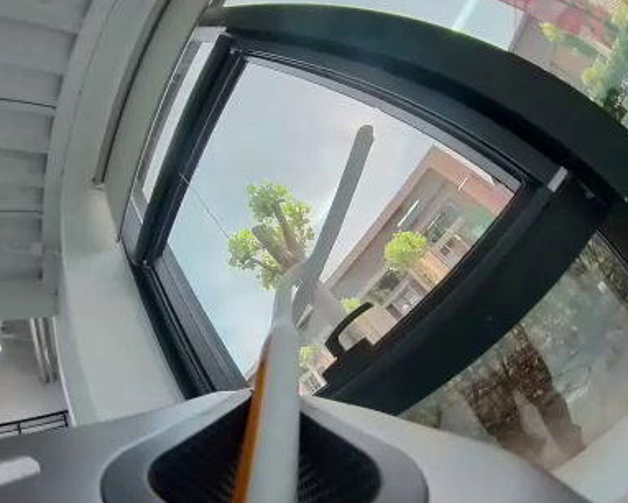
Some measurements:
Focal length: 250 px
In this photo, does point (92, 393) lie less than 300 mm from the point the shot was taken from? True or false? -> False
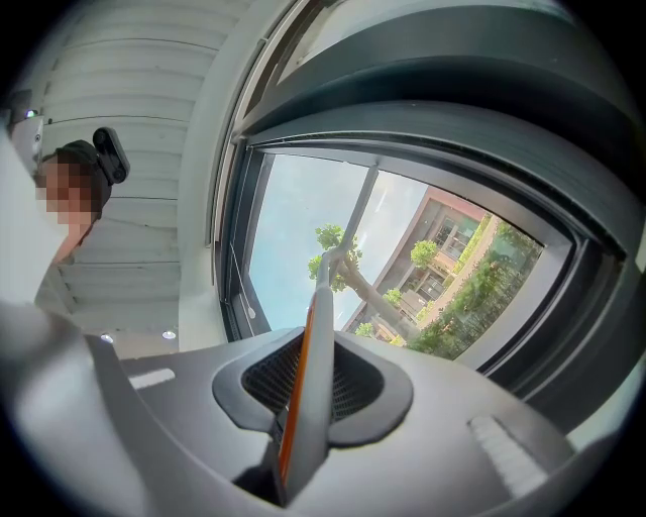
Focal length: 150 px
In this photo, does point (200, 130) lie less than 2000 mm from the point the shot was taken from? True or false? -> True
